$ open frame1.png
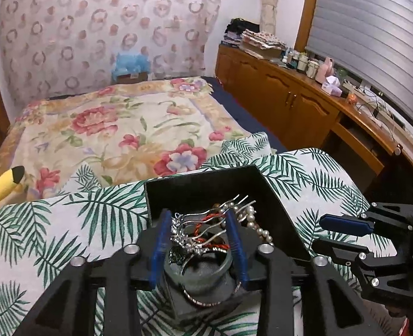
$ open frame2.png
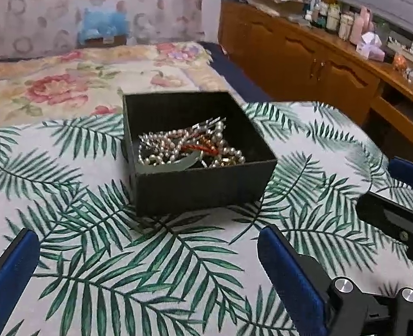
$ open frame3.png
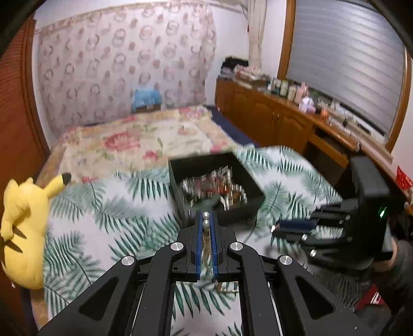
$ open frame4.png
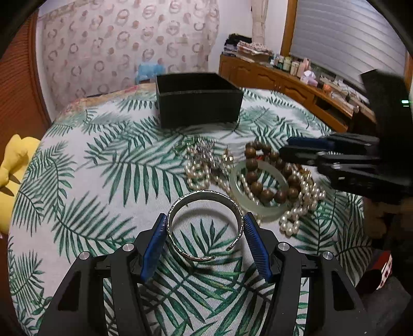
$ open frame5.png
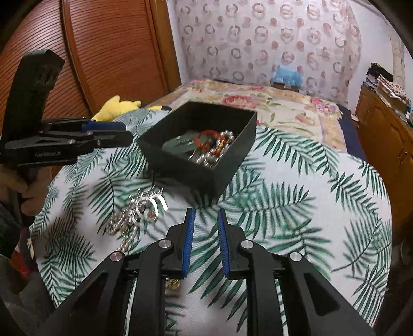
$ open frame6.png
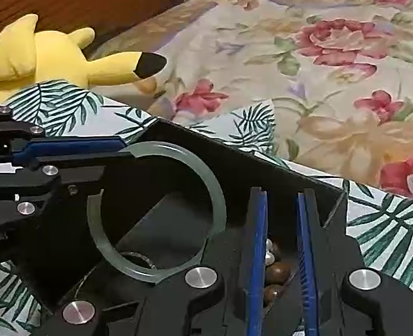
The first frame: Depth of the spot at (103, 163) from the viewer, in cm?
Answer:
around 59 centimetres
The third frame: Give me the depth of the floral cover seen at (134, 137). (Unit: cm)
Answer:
around 98 centimetres
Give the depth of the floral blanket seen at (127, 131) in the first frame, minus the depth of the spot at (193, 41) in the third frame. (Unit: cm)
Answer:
-69 centimetres
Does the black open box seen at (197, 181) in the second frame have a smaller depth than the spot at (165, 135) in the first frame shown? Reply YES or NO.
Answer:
YES
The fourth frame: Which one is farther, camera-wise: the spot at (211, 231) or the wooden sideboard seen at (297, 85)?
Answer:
the wooden sideboard seen at (297, 85)
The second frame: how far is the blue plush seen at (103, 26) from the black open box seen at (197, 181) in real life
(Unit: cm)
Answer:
around 192 centimetres
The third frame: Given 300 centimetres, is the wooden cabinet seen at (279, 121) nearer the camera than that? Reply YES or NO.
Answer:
YES
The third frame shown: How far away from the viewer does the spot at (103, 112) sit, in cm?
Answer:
around 156 centimetres
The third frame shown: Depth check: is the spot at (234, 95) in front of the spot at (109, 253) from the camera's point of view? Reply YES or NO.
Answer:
NO
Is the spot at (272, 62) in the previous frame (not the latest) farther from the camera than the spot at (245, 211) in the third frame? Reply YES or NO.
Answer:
YES
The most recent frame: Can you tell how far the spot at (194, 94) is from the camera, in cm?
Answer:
around 85 centimetres
